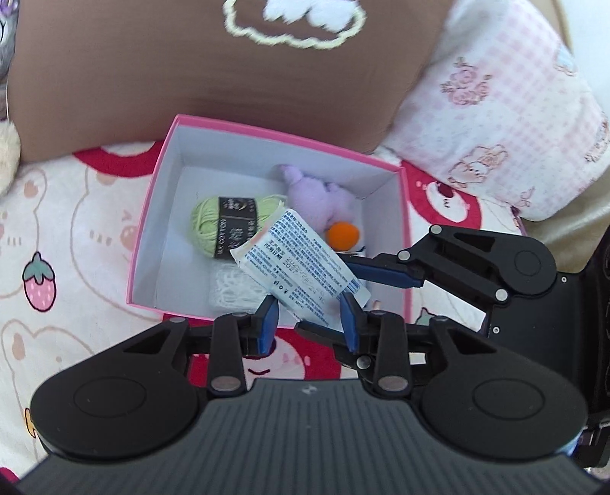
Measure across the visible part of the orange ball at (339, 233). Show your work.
True size ≈ 4.1 cm
Edges: (331, 225), (353, 246)
Size in pixels = sqrt((353 - 331)^2 + (246 - 225)^2) = 30 px
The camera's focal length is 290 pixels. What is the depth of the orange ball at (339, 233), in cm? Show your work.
Distance from the camera = focal length * true size / size in pixels = 290 * 4.1 / 30 = 39.6 cm
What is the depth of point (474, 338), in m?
0.075
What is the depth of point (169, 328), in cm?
8.6
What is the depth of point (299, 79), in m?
0.303
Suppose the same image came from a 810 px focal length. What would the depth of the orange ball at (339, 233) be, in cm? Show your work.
Distance from the camera = focal length * true size / size in pixels = 810 * 4.1 / 30 = 110.7 cm
